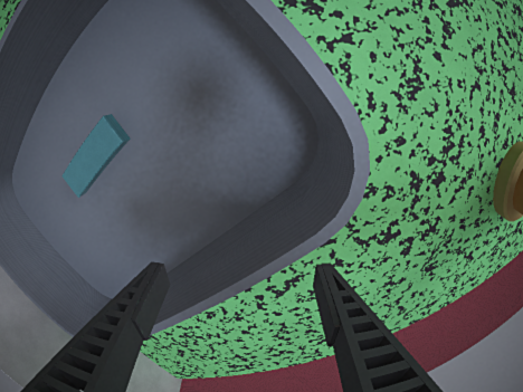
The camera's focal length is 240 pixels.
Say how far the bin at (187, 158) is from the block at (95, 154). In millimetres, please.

That's roughly 70 mm.

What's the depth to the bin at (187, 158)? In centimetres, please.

15.6 cm.

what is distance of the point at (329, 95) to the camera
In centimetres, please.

7.9 cm, roughly.

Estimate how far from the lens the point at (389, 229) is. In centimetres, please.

18.2 cm from the camera.

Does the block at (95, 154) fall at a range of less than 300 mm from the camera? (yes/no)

Yes

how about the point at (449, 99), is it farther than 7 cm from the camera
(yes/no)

Yes

